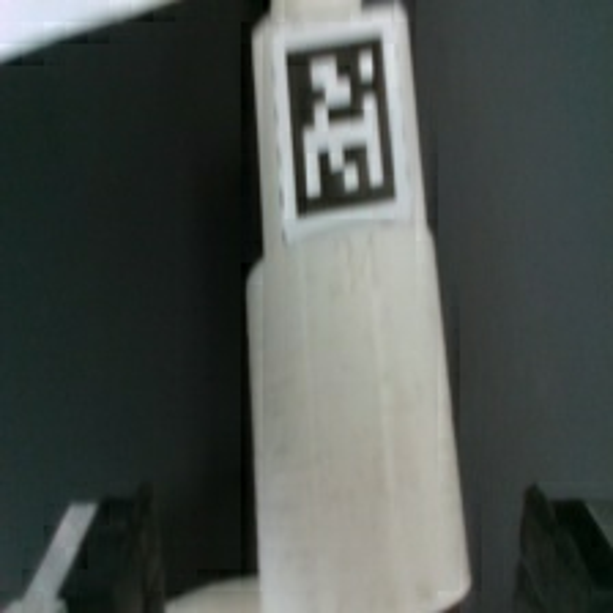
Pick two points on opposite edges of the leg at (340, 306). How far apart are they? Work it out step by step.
Actual size ≈ 3.7 cm
Endpoints: (246, 311), (438, 302)
Size in the image = √((438 − 246)² + (311 − 302)²) = 192 px
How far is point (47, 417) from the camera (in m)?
0.11
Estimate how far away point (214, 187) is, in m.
0.12
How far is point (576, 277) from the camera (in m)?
0.12
